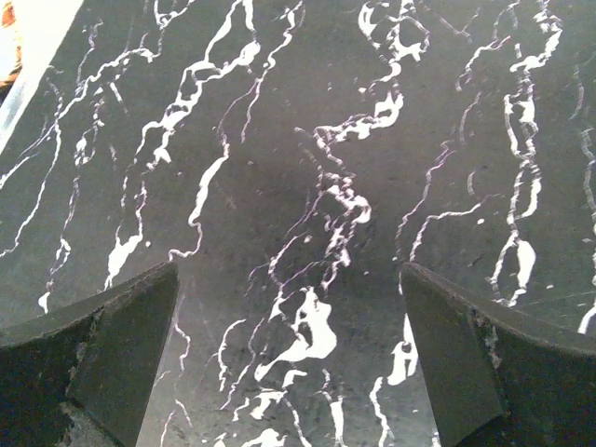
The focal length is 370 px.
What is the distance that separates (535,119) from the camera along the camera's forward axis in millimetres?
236

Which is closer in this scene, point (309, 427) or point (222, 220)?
point (309, 427)

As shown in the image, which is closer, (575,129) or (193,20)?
(575,129)

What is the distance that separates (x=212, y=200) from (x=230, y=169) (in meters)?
0.02

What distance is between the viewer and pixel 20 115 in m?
0.26

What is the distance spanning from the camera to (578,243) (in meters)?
0.21

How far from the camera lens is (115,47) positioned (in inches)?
10.51

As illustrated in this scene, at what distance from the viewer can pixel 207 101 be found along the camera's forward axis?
0.25m

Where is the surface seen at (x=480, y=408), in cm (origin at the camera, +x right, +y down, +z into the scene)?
(4.6, 4.4, 8.8)

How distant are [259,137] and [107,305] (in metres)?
0.17

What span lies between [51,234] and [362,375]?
209 mm

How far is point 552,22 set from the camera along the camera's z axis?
25.6 cm

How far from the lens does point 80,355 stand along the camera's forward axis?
0.273 ft

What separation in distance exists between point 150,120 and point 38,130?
0.08 meters

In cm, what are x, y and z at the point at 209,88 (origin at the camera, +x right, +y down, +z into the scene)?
(-5.6, -9.6, 25.3)

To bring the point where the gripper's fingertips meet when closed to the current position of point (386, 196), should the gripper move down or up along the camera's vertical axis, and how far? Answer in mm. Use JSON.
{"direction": "up", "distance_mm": 37}

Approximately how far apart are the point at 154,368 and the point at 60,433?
0.160ft

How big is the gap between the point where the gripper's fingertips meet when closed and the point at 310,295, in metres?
0.07

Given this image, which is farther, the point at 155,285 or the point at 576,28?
the point at 576,28

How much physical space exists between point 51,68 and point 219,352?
0.781ft

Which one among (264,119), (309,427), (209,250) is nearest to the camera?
(309,427)

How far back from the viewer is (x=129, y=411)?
0.354 feet

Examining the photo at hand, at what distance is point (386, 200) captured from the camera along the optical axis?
0.23 m

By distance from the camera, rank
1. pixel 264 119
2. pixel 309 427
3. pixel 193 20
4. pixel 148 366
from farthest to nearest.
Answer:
pixel 193 20 > pixel 264 119 > pixel 309 427 > pixel 148 366

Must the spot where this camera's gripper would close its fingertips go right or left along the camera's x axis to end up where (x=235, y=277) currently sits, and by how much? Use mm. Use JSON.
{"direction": "left", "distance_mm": 33}

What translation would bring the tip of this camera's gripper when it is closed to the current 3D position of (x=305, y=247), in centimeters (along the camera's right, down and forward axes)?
(1.0, -0.6, 7.2)

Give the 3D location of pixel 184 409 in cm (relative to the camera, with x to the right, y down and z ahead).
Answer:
(-5.9, 10.1, 20.0)
